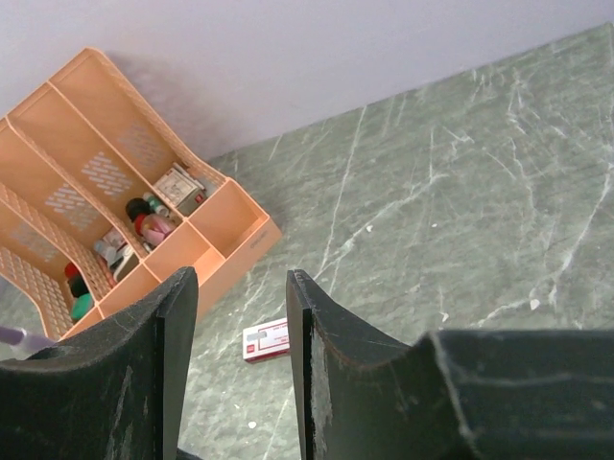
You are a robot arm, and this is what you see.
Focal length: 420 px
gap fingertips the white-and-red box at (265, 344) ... 348 millimeters.
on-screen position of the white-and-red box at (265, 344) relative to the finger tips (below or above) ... Below.
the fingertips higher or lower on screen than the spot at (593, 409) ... Higher.
